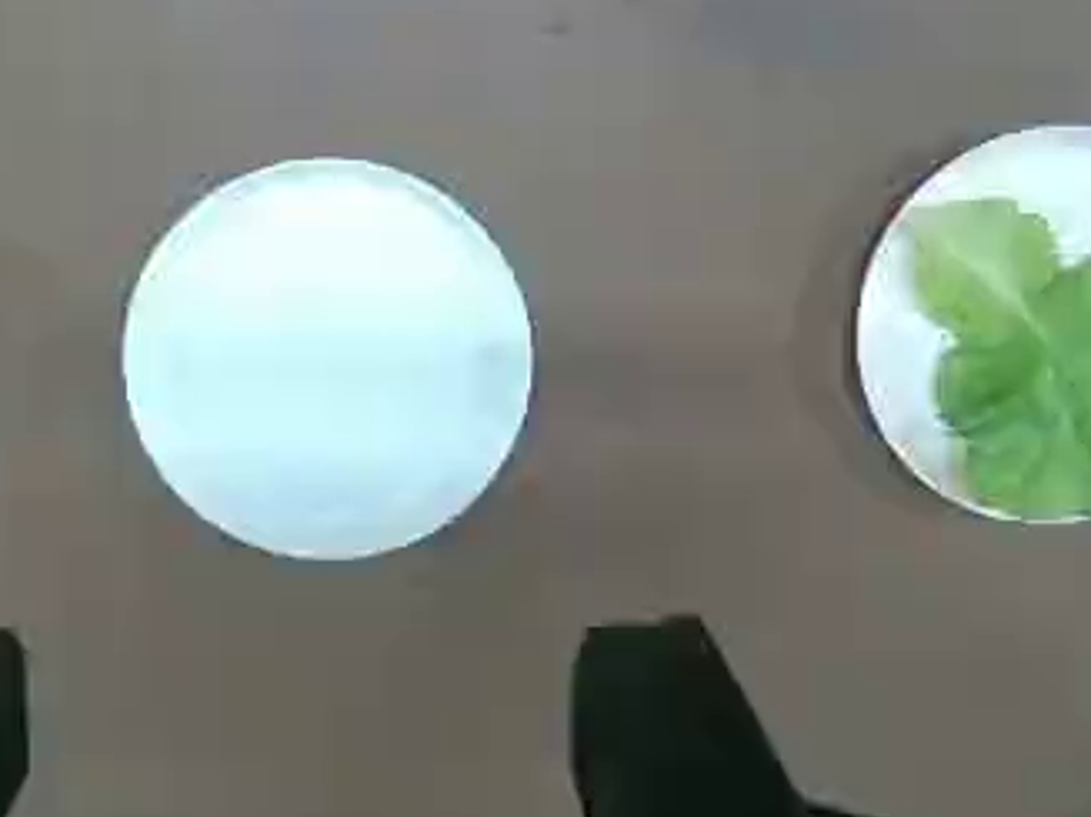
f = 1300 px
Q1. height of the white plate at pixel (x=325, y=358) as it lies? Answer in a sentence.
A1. The white plate at pixel (x=325, y=358) rises 0.8 in from the table.

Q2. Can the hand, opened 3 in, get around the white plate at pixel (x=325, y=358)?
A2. Nope

